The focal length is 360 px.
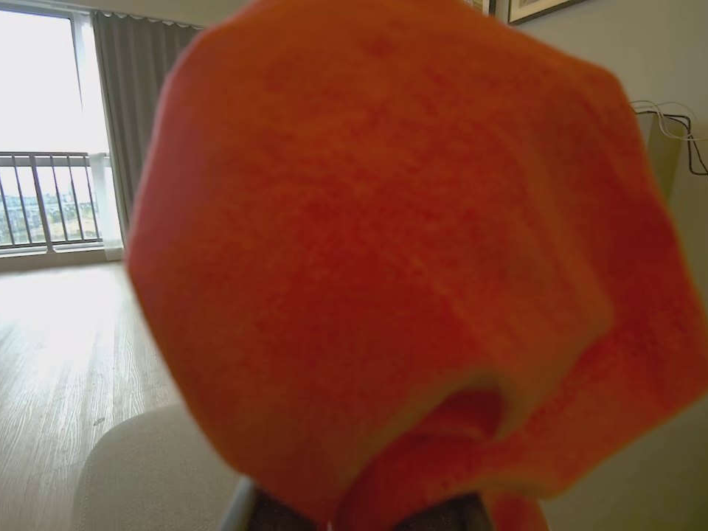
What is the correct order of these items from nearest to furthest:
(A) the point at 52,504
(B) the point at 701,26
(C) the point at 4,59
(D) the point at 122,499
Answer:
(D) the point at 122,499 < (A) the point at 52,504 < (B) the point at 701,26 < (C) the point at 4,59

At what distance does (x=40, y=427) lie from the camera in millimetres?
1034

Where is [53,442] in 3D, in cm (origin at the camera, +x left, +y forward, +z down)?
(82.1, 97.3, 48.3)

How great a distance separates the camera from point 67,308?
200.5 centimetres

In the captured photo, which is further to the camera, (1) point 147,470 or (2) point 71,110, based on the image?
(2) point 71,110

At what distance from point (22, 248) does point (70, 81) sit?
1384 mm

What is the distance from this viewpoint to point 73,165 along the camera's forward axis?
2978 mm

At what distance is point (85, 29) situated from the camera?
2.784 metres

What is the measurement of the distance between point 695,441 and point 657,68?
1.293 meters

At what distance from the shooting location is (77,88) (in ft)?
9.416

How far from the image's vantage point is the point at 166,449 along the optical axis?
1.435 feet

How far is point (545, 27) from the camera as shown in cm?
148.6

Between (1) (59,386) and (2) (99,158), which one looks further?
(2) (99,158)

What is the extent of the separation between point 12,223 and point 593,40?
3937mm

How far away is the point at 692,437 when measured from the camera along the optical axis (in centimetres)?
44.6

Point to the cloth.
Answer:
(401, 257)

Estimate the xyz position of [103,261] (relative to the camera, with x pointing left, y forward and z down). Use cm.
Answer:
(213.9, 310.1, -3.3)

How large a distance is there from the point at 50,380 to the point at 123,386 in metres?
0.293
